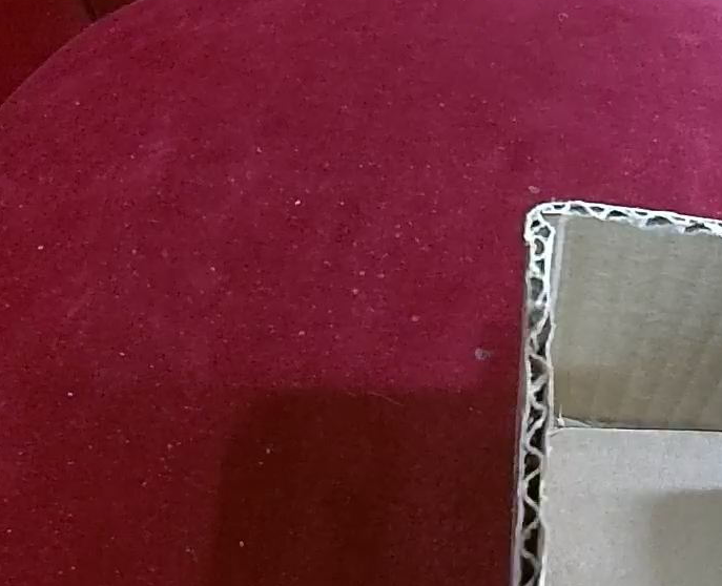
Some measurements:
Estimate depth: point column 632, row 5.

The camera is separated from point column 632, row 5 by 26.8 cm.

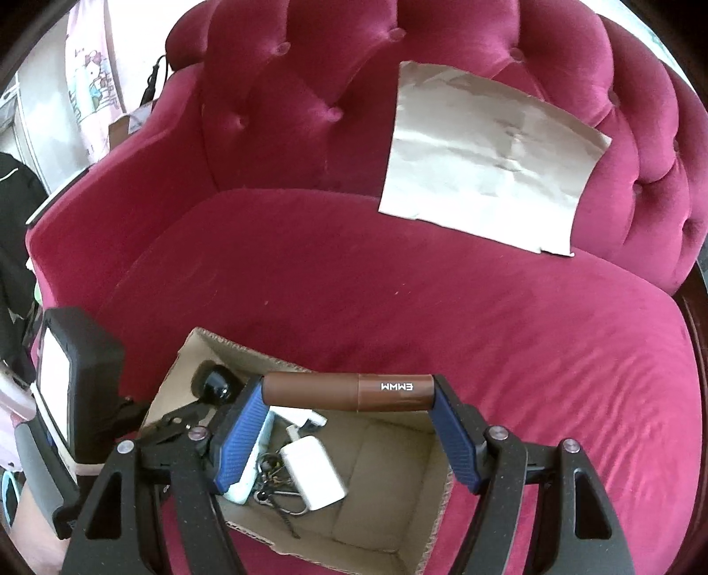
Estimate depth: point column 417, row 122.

The camera is separated from point column 417, row 122 by 30.4 cm.

